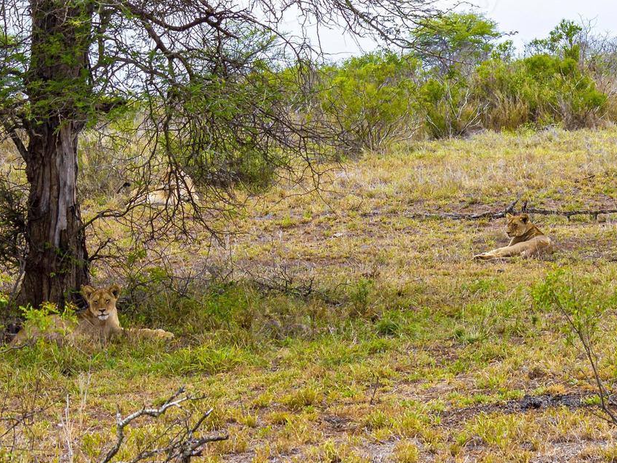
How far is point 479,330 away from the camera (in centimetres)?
784

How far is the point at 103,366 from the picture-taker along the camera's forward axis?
24.5 ft

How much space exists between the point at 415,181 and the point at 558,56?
1281cm

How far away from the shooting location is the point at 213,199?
940 centimetres

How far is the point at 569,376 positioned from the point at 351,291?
325 cm

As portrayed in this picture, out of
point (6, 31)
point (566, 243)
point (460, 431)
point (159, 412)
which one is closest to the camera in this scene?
point (159, 412)

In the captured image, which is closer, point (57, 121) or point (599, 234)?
point (57, 121)

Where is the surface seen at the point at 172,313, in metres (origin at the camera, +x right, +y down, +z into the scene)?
(-1.22, 0.73, 8.91)

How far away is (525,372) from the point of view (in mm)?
6703

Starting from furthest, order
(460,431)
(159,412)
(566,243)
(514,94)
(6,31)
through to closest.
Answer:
(514,94), (566,243), (6,31), (460,431), (159,412)

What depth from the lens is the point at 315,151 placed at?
9.05 m

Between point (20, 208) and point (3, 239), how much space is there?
373 mm

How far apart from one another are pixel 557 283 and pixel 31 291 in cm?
534

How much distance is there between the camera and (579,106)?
67.4 feet

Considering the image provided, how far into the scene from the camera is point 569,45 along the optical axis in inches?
986

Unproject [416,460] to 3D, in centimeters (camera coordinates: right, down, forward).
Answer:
(57, 119, 520)

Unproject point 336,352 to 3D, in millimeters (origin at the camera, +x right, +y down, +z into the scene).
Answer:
(212, 916, 7521)

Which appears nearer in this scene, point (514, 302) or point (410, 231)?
point (514, 302)

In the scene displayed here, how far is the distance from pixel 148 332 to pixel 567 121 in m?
14.4

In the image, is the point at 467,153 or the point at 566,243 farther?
the point at 467,153

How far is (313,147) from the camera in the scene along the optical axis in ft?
29.8

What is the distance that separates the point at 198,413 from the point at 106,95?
2.85 metres

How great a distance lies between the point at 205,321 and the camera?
340 inches
